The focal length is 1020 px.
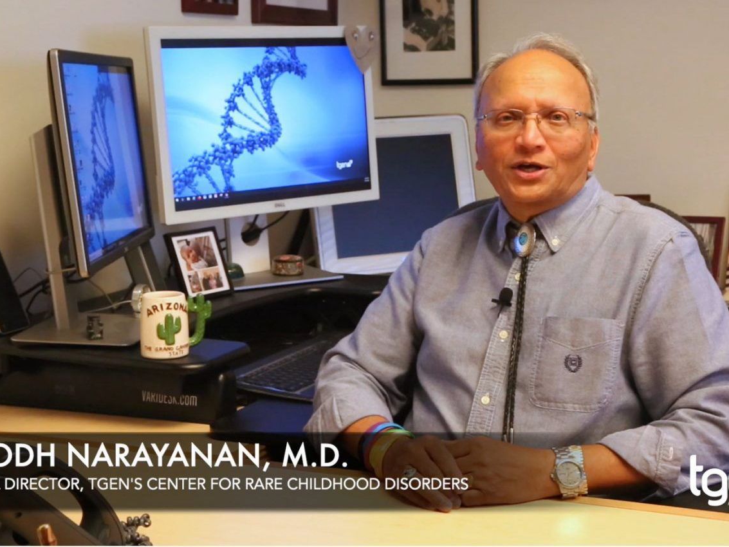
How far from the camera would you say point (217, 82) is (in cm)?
224

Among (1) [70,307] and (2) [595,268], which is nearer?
(2) [595,268]

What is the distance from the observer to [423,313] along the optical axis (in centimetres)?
164

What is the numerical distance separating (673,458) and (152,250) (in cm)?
120

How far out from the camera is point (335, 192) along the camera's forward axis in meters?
2.53

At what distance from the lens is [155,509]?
132 cm

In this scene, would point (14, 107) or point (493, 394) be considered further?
point (14, 107)

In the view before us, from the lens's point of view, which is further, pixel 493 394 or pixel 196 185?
pixel 196 185

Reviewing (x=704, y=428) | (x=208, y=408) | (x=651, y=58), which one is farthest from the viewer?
(x=651, y=58)

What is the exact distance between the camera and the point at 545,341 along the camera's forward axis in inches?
60.2

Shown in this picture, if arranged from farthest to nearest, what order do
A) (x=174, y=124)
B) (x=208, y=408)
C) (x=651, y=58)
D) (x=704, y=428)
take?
1. (x=651, y=58)
2. (x=174, y=124)
3. (x=208, y=408)
4. (x=704, y=428)

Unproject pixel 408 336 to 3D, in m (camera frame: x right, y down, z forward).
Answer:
(0.07, 0.10, 1.67)

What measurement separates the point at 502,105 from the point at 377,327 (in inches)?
16.2

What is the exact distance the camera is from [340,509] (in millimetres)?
1311

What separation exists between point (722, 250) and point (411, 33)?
1126mm

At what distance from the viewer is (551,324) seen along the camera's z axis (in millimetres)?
1531

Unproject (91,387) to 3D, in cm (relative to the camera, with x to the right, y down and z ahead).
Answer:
(-47, 19, 173)

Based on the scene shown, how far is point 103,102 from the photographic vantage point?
1.86 meters

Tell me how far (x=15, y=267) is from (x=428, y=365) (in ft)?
2.81

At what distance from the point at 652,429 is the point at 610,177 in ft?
5.63

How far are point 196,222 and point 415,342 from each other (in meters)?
1.03

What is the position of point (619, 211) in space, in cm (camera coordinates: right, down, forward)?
(40, -10, 159)

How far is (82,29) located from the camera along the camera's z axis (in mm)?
2137
